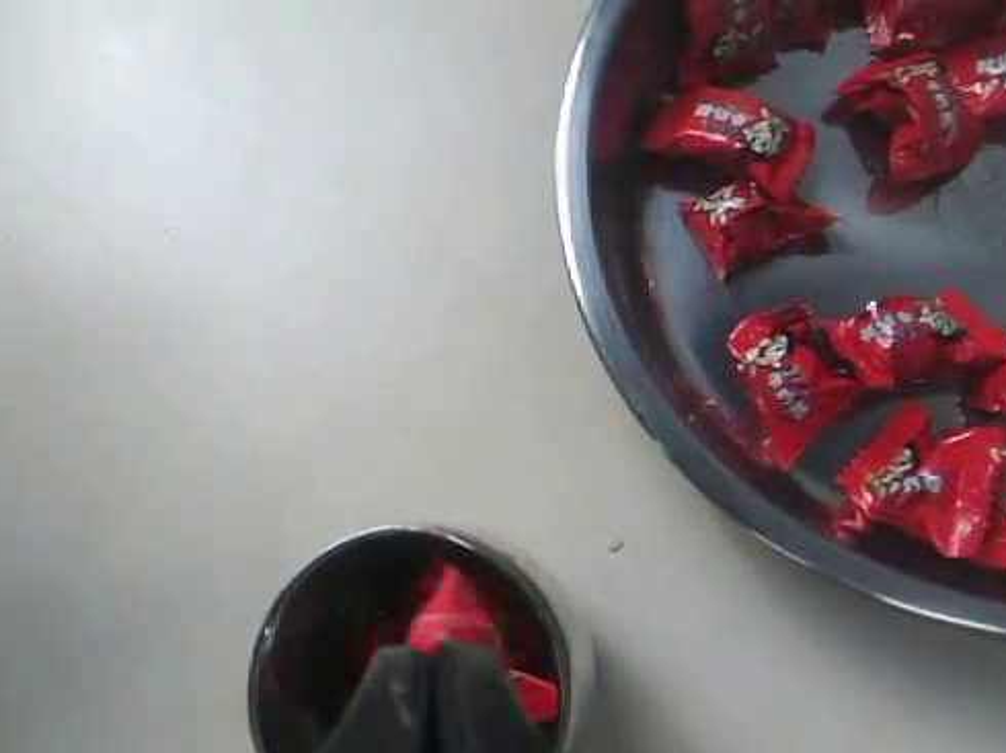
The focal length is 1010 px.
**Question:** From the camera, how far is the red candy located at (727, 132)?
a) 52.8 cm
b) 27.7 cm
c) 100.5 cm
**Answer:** b) 27.7 cm

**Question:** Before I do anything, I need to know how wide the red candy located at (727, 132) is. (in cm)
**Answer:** 2.1 cm

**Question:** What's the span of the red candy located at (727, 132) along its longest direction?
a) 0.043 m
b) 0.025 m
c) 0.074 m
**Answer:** a) 0.043 m

